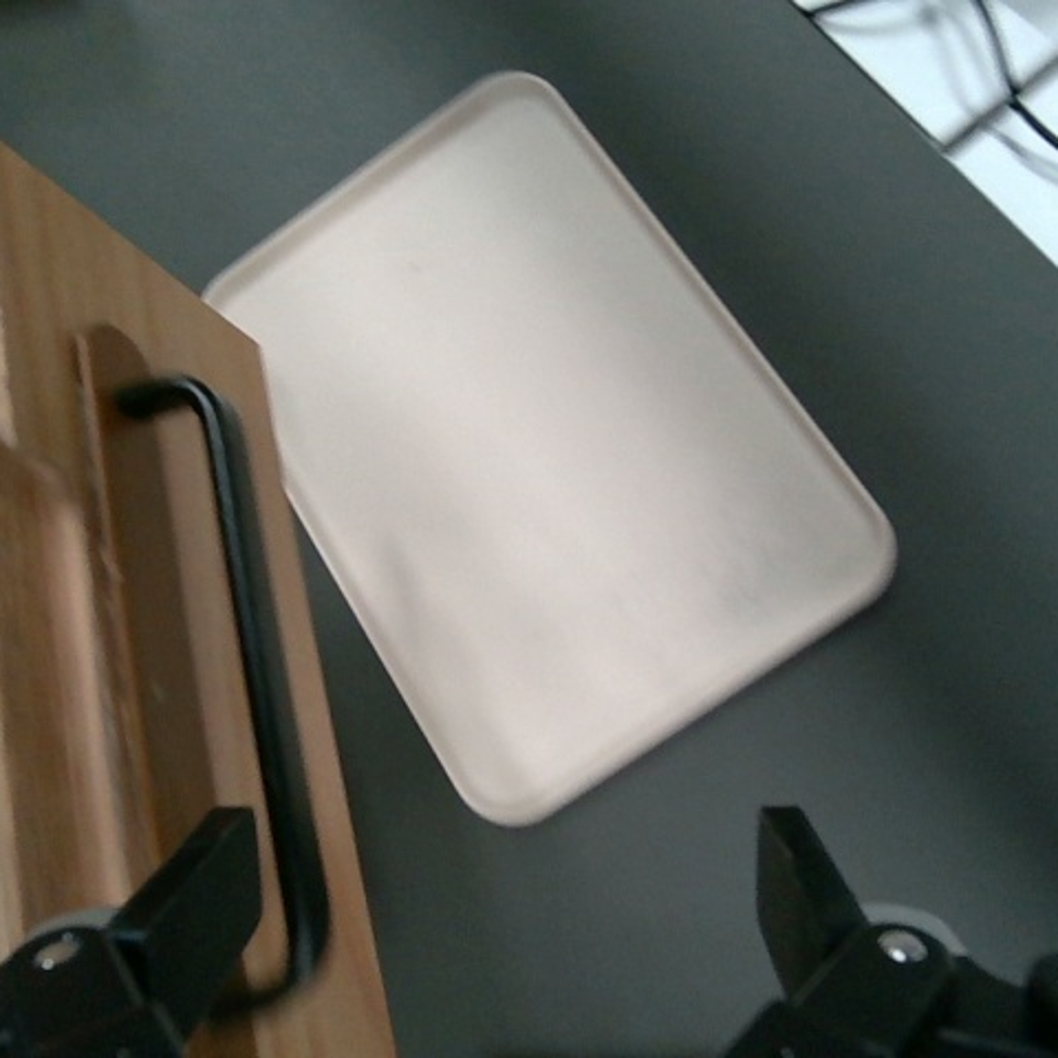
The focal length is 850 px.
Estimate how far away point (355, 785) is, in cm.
49.3
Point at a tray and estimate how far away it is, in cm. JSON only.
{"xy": [583, 519], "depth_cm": 48.8}
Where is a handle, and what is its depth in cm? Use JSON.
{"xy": [148, 397], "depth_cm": 22.3}
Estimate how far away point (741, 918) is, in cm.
44.0
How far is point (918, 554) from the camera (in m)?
0.45
